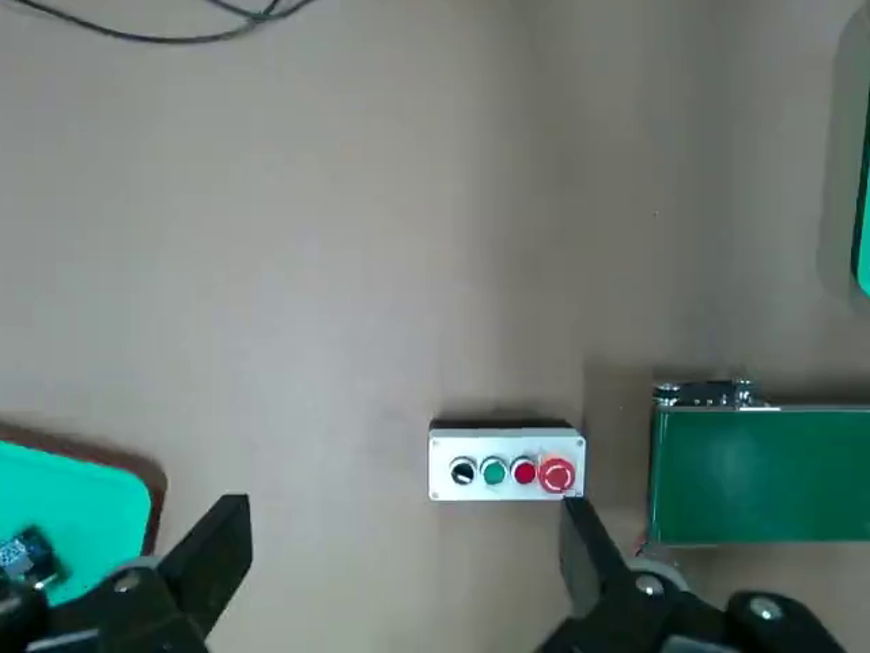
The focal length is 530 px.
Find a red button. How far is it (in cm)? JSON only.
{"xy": [558, 475], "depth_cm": 55.7}
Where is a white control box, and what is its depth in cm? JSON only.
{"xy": [524, 463], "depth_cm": 56.4}
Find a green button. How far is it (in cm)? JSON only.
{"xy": [494, 468], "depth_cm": 56.4}
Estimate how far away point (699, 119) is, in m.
0.596
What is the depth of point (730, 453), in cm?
57.9
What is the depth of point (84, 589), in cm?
64.2
